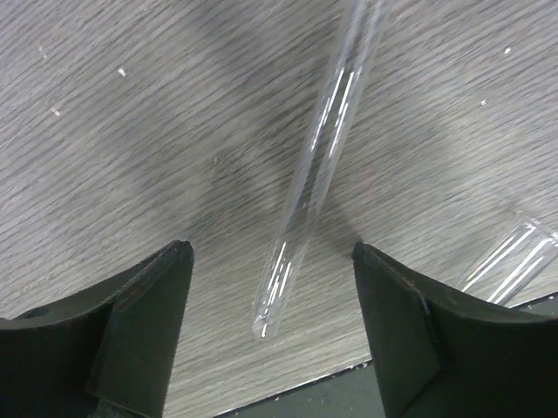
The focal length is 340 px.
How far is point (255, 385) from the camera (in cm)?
18.4
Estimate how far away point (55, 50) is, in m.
0.133
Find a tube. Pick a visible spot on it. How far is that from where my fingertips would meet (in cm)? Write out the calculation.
Where the fingertips would meet: pixel (272, 252), depth ≈ 14.9 cm
Tube: pixel (364, 16), depth ≈ 12.1 cm
Ahead = object depth − fingertip depth = 12.1 − 14.9 = -2.8 cm
Right of the fingertips ≈ 3.4 cm
Down from the fingertips ≈ -8.8 cm
Total distance = √(ahead² + right² + down²) = √((-2.8)² + 3.4² + (-8.8)²) = 9.8 cm
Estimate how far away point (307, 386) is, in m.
0.181
